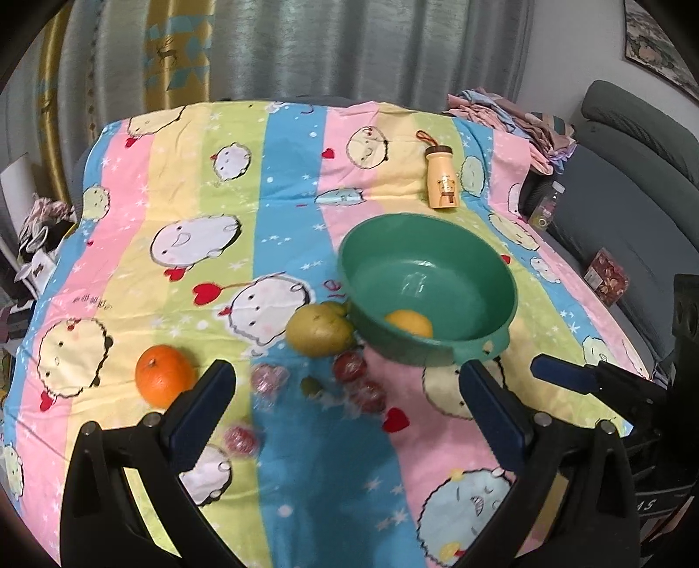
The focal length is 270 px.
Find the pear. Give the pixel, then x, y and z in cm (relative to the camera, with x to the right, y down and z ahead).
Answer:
[317,330], at (-3.0, 4.1, 24.0)

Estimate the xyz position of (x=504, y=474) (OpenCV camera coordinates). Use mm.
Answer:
(149, 183, 179)

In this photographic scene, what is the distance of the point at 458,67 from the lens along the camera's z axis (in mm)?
816

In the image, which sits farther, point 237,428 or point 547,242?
point 547,242

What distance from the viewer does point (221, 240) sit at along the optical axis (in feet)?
1.294

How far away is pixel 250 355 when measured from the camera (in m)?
0.261

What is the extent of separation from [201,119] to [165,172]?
13.1 cm

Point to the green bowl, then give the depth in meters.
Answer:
(481,262), 0.330 meters

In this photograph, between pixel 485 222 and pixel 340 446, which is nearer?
pixel 340 446

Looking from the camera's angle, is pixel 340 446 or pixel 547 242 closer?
pixel 340 446

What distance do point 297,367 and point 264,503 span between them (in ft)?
0.462

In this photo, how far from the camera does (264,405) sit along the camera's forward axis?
224 millimetres

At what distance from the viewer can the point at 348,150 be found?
493mm

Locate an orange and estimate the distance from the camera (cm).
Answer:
(164, 375), 18.6 cm

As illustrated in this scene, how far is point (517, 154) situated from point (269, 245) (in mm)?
674

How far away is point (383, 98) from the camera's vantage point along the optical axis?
0.846 metres

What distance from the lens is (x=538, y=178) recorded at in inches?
26.95

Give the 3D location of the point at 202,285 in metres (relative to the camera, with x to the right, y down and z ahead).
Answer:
(-0.200, -0.001, 0.321)

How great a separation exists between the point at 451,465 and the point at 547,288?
39.4 centimetres

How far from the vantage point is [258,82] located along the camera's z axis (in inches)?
25.91
